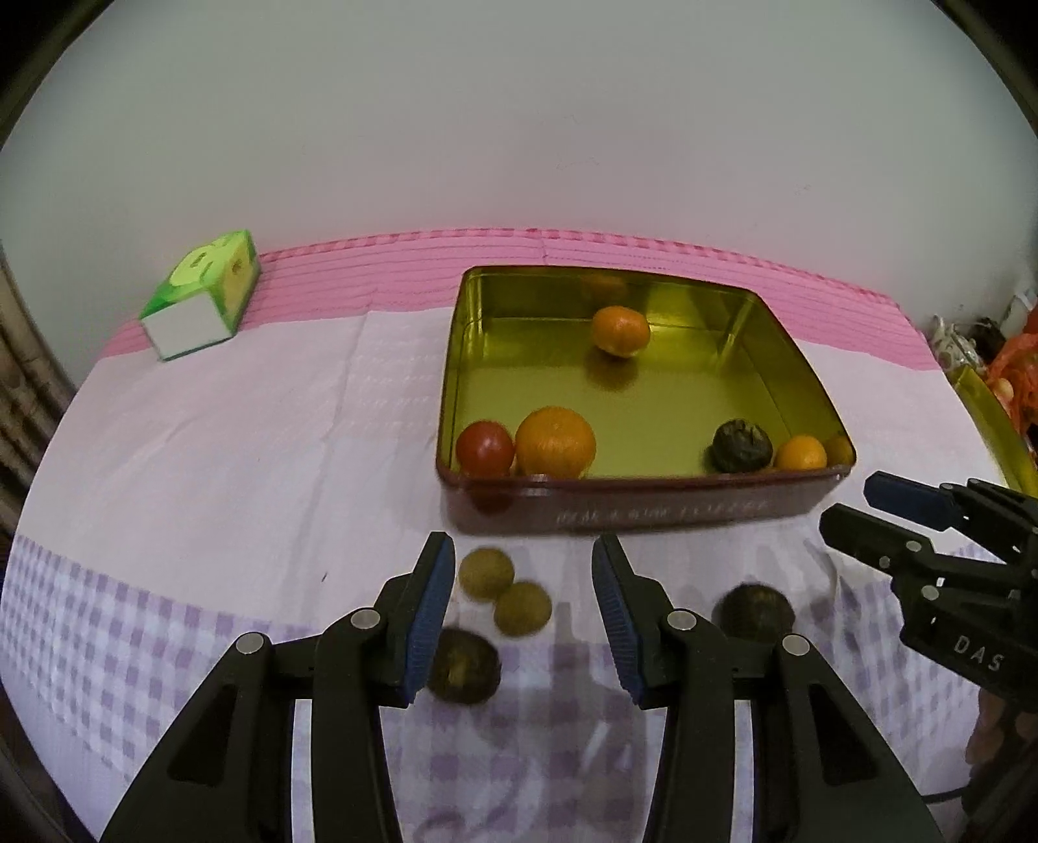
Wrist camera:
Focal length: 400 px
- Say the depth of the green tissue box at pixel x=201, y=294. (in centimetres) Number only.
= 24.8
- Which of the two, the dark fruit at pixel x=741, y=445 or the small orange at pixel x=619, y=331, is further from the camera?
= small orange
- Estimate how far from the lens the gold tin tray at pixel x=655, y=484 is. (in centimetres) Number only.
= 16.2
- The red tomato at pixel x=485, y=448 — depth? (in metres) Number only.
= 0.197
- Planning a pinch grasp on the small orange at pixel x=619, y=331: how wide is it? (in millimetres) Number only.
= 41
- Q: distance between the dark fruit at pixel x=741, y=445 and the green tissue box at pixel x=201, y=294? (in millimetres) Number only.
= 429
